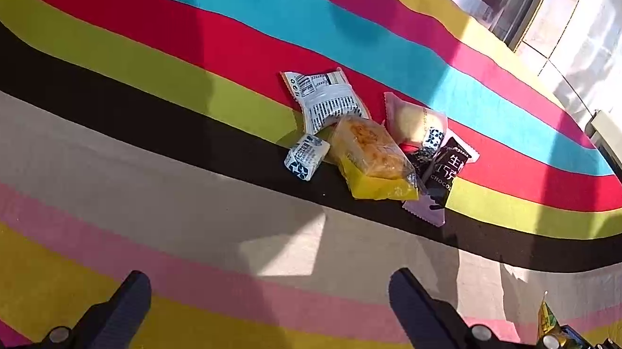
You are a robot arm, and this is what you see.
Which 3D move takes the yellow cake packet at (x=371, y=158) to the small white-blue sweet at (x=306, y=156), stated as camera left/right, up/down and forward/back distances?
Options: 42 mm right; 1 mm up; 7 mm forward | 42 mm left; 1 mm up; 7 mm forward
42 mm left; 1 mm up; 7 mm forward
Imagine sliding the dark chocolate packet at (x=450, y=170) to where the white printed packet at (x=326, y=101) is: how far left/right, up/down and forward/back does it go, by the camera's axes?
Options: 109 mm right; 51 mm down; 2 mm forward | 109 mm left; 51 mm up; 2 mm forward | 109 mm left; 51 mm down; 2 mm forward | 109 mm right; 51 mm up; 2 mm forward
109 mm left; 51 mm up; 2 mm forward
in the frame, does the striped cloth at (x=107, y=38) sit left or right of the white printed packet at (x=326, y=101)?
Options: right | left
left
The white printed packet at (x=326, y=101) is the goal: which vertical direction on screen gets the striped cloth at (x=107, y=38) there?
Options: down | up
down
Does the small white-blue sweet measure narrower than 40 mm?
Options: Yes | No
Yes
